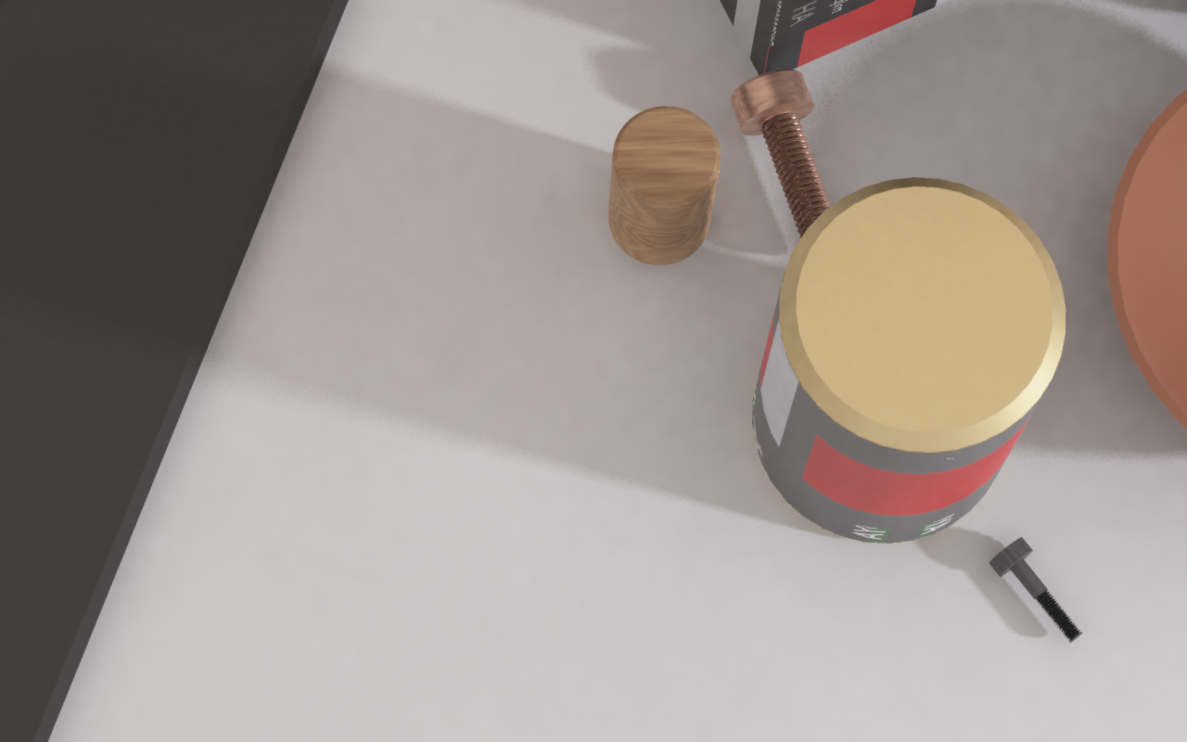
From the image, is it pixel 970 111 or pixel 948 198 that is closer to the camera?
pixel 948 198

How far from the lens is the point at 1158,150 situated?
2.995ft

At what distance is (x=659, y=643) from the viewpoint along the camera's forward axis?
0.904 meters

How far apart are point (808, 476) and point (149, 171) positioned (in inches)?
8.41

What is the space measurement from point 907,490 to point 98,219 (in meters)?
0.250

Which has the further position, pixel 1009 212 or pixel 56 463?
pixel 56 463

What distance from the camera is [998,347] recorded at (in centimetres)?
81.6

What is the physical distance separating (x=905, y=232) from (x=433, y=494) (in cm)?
17.1

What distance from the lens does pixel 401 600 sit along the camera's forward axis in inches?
35.67

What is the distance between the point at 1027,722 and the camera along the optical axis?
35.44 inches

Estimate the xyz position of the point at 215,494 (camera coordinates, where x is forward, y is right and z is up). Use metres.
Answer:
(0.914, -0.108, -0.035)

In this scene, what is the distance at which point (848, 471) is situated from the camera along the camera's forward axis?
84.6 centimetres

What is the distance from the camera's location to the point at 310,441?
0.919 metres

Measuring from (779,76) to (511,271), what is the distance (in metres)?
0.096

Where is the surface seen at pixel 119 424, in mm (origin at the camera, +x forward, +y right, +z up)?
(906, -135, -15)

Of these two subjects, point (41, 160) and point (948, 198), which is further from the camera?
point (41, 160)

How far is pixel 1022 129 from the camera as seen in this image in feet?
3.118
